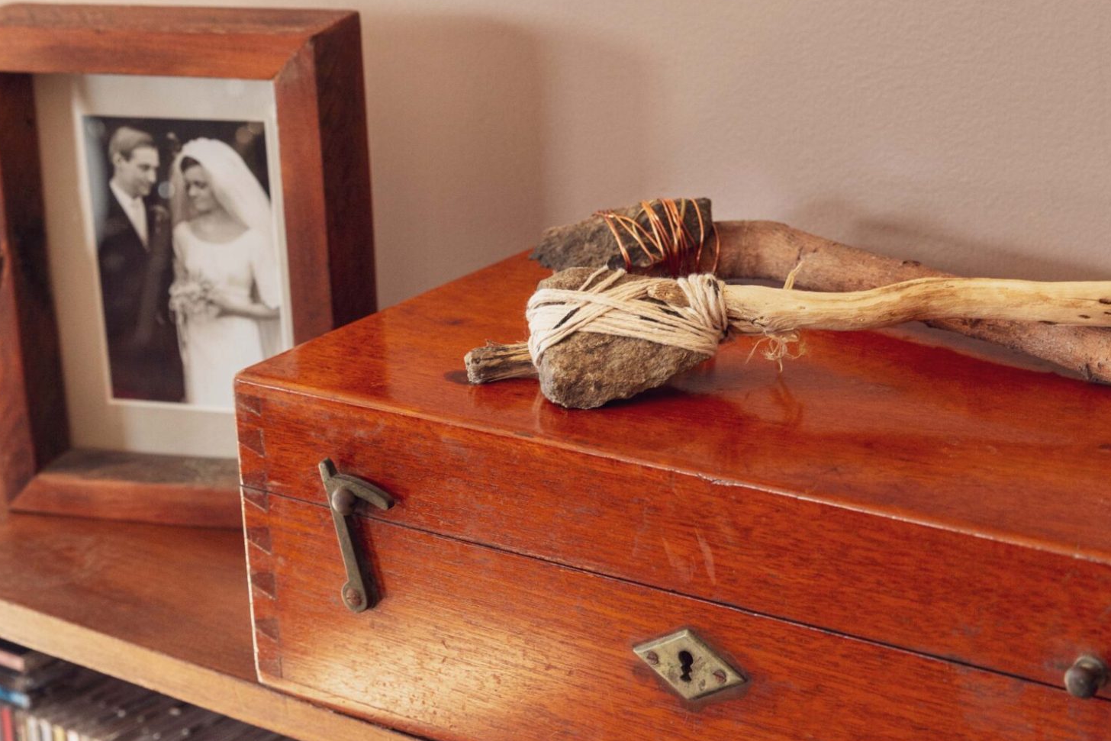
Looking at this photo, what's the depth of the wooden picture frame?
A. 5 feet
B. 4 feet
A. 5 feet
distance camera the white photo mat
A. 3 feet
B. 5 feet
B. 5 feet
what is distance of the spot at pixel (482, 718) to the camera
A. 7 feet
B. 4 feet
B. 4 feet
Is the white raffia twine wrapping in excess of 1.9 feet from the lens?
A. No
B. Yes
B. Yes
Checking: how far is the spot at pixel (741, 198) from the black and white photograph at (184, 252)?
A. 1 foot
B. 2 feet
A. 1 foot
